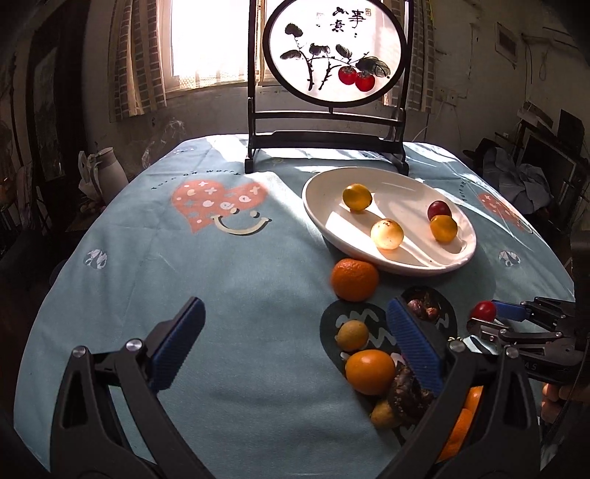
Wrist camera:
Input: Order the spot at pixel (117, 238) and the spot at pixel (321, 139) by distance to the camera: which is closest? Reply in plain English.
Output: It's the spot at pixel (117, 238).
Input: Taking depth into account, what's the distance between the spot at pixel (267, 201) and the spot at pixel (275, 284)? Give it in inches. No need to be exact. Reply in plain English.
Output: About 6 in, straight-line.
Input: Could you estimate how far the spot at pixel (156, 75) is from the camera? Give it in inches. No need to be exact. Reply in plain English.
Output: Close to 28 in.
Input: Guess how far the spot at pixel (153, 95) is from the lens. Give it in inches. No need to be exact. Reply in plain English.
Output: Maybe 30 in.
